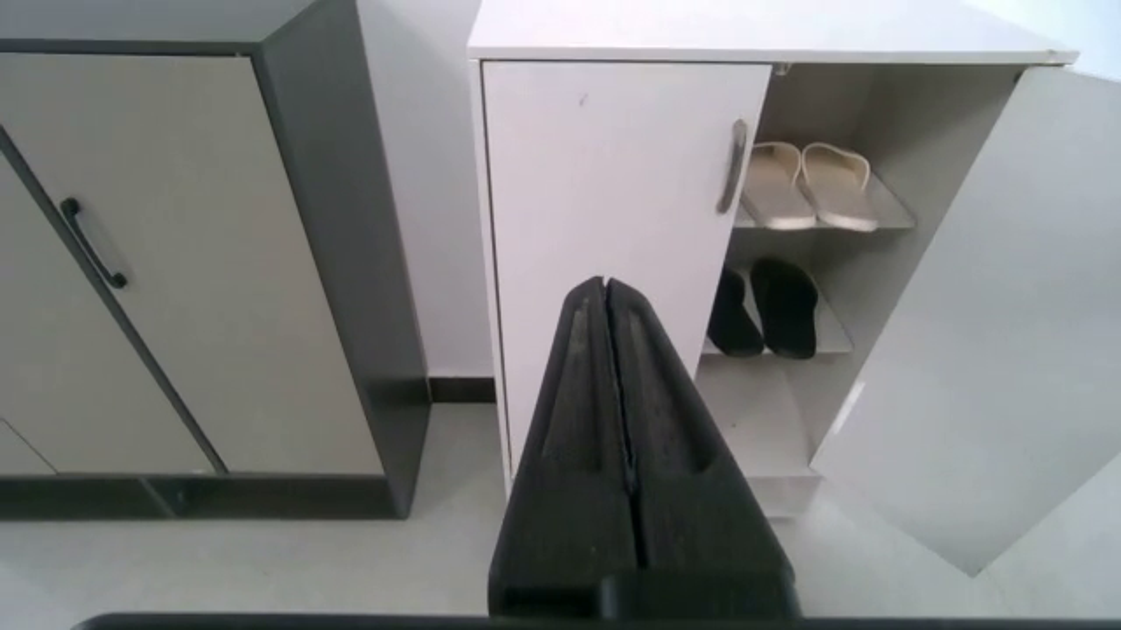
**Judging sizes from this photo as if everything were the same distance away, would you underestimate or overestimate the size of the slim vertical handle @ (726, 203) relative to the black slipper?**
overestimate

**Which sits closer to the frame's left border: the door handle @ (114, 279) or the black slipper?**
the door handle

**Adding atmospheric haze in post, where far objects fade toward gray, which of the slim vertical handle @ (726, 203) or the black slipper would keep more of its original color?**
the slim vertical handle

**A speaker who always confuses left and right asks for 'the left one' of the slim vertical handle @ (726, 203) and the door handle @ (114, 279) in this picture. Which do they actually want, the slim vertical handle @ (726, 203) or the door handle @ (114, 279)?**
the slim vertical handle

